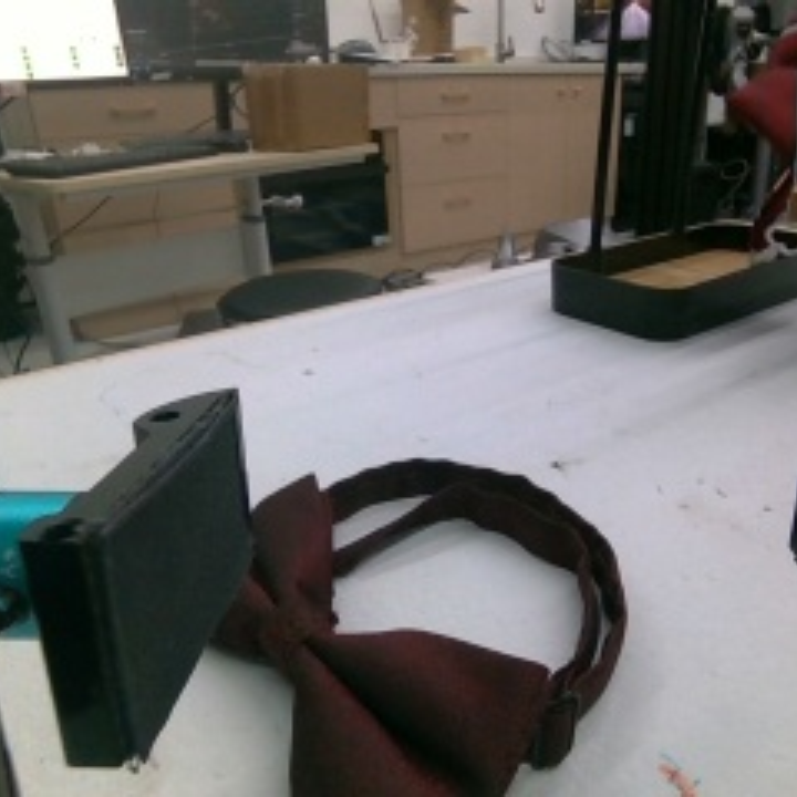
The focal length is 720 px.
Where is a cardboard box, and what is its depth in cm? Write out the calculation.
Location: (307, 97)
Opposite edges: (250, 107), (366, 107)
Apparent size = 366 - 250 = 116 px
True size ≈ 26.5 cm
Distance = focal length · true size / apparent size = 720 · 26.5 / 116 = 164.5 cm
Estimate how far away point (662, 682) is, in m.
0.18
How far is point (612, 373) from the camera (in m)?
0.36
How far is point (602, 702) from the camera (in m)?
0.17
